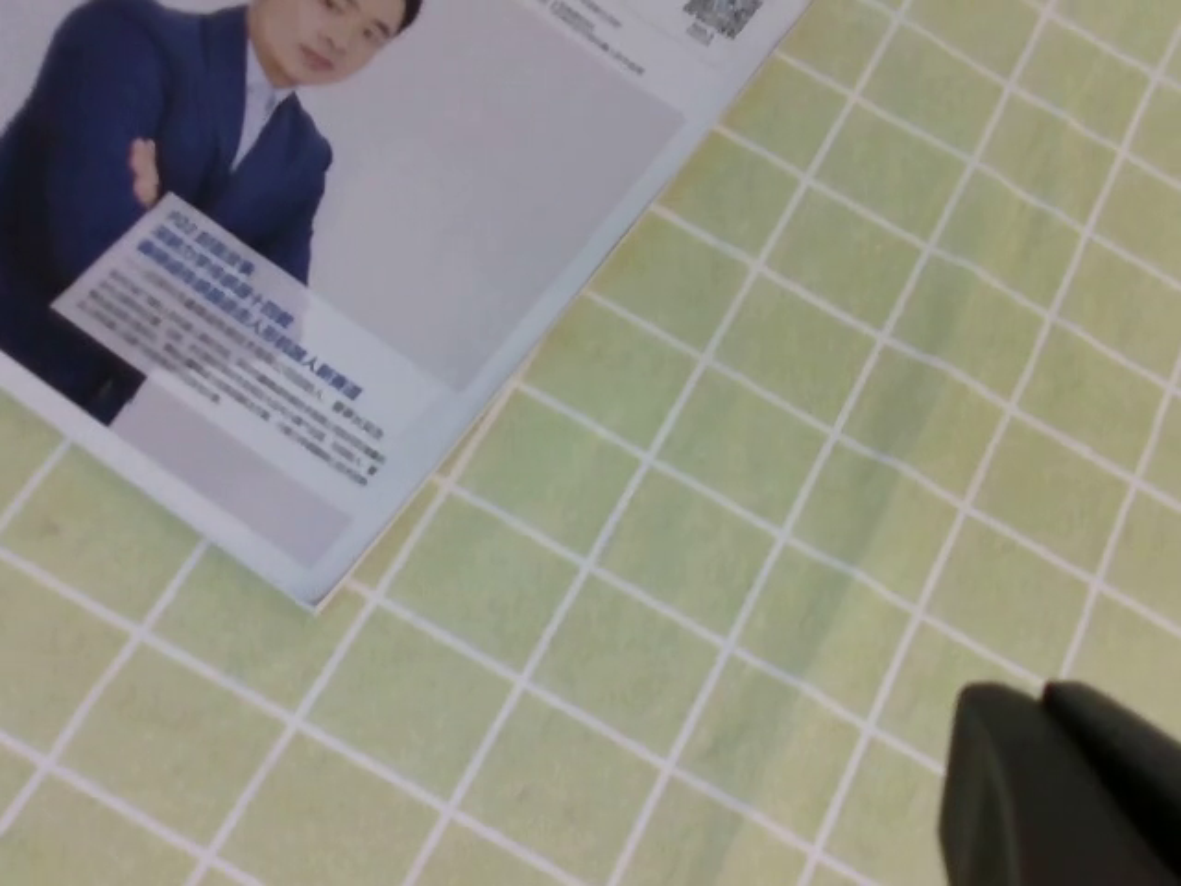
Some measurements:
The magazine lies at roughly 34.3 cm from the camera.
